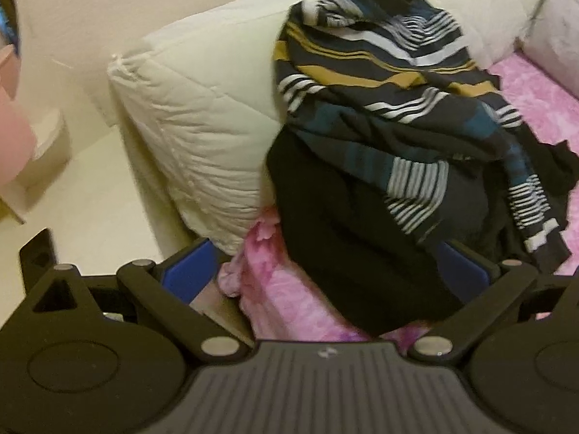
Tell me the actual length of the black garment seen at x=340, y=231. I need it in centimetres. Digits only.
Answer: 29.2
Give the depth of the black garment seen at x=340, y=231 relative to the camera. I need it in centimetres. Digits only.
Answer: 43.2
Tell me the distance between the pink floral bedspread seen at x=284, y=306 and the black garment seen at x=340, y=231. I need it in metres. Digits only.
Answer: 0.144
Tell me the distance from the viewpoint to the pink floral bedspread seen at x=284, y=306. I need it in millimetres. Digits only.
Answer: 471
